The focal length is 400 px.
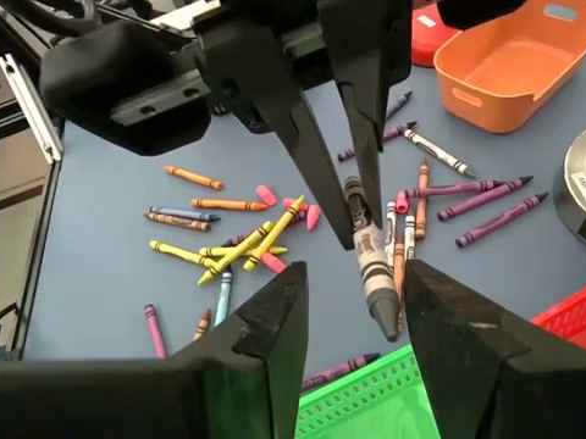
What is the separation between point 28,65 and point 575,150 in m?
0.683

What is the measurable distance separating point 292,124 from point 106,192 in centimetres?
44.3

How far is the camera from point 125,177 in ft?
1.691

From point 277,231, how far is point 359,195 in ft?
0.818

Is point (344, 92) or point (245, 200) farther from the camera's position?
point (245, 200)

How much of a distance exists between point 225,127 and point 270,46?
393 mm

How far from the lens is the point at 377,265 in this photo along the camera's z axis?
104 mm

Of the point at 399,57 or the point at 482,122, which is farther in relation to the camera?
the point at 482,122

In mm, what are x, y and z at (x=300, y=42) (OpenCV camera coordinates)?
(3, -67, 149)

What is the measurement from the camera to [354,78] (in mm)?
130

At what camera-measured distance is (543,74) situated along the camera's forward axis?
400 millimetres

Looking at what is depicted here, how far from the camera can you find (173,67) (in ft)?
0.523

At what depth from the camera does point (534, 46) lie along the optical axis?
42.2 cm

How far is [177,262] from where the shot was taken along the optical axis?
415mm

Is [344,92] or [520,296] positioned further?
[520,296]

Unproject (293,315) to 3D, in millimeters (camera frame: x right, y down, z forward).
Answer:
(0, 19, 78)

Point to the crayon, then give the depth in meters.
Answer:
[374,264], 0.105 meters

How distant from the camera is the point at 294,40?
149mm
